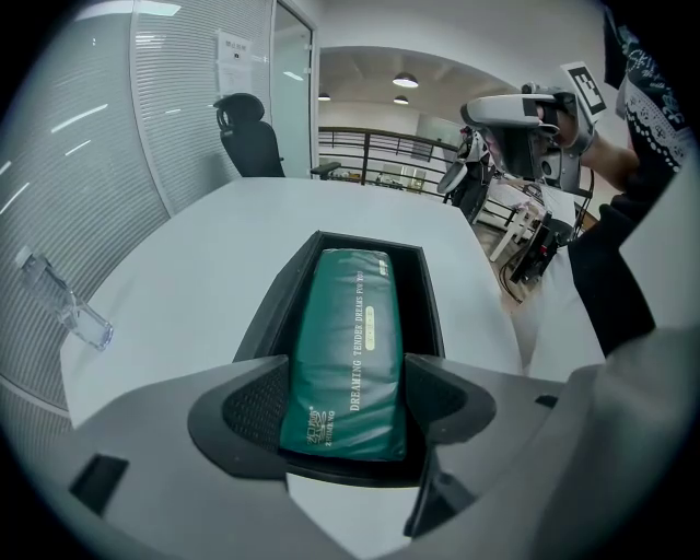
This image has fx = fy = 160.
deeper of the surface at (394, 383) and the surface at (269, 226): The surface at (269, 226)
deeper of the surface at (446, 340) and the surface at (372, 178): The surface at (372, 178)
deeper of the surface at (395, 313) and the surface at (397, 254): The surface at (397, 254)
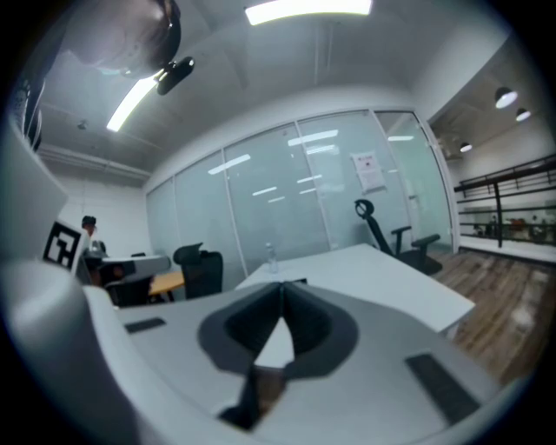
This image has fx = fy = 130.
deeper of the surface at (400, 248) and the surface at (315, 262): The surface at (400, 248)
